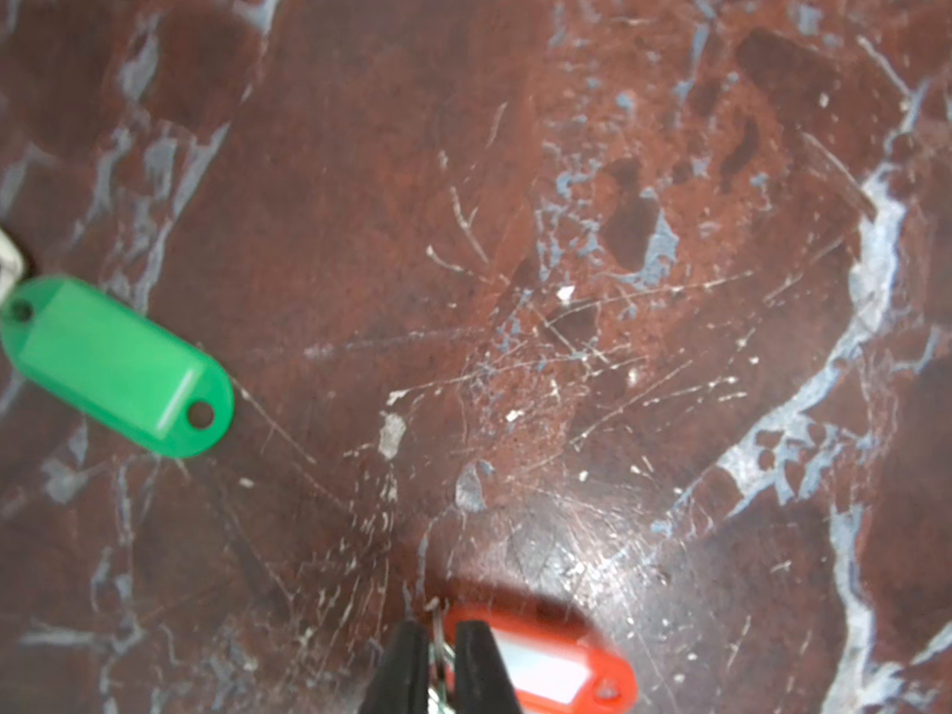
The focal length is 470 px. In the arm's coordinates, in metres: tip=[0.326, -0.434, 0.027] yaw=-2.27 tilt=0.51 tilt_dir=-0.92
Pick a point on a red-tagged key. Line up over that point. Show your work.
Red-tagged key: pixel (549, 671)
Spot straight below the gripper: (433, 615)
Error right in the picture ≈ 0.025 m
Error up in the picture ≈ -0.010 m
Picture right, in the arm's axes = (cos(yaw), sin(yaw)) = (cos(-2.27), sin(-2.27)) = (-0.644, -0.765)
Picture up, in the arm's axes = (-sin(yaw), cos(yaw)) = (0.765, -0.644)
Move = error right × picture right + error up × picture up = 0.025 × (-0.644, -0.765) + (-0.010) × (0.765, -0.644) = (-0.024, -0.013) m
Target = tip + move = (0.326, -0.434) + (-0.024, -0.013) = (0.302, -0.447) m
Length of the move = √((-0.024)² + (-0.013)²) = 0.027 m
Lined up already (within 0.02 m)? 0.027 ≥ 0.02, so no
